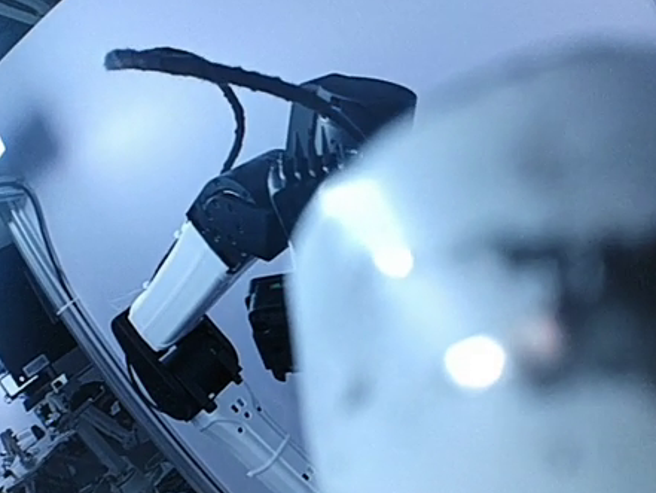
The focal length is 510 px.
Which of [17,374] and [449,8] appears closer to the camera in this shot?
[449,8]

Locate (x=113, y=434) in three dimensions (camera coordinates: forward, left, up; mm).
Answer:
(1265, 609, -515)

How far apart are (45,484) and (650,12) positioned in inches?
167.58

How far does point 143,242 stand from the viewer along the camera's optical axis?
70.8 centimetres

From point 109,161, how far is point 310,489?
1.707ft

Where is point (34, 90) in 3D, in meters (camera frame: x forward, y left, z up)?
(0.675, 0.461, 0.241)

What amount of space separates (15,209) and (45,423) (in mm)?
3655

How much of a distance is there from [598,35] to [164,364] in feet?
2.311

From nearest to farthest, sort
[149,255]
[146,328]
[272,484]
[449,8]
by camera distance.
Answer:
[146,328] → [272,484] → [449,8] → [149,255]

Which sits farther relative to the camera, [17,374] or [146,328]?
[17,374]

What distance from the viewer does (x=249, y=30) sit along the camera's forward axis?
0.643 m

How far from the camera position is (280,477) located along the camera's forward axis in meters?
0.490

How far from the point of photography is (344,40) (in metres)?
0.639

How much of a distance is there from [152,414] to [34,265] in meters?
0.298

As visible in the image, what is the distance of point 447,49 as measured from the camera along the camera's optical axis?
63.3cm

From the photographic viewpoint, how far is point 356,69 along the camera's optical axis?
0.645 meters

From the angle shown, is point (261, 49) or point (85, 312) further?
point (85, 312)

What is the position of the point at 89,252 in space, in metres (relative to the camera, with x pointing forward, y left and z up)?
(0.716, 0.365, -0.008)

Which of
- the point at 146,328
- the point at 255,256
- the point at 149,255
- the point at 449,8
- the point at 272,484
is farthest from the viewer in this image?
the point at 149,255

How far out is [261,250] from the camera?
1.077 feet

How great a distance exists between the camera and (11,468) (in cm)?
304.5

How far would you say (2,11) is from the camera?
195.0cm

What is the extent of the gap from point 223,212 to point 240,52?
401mm
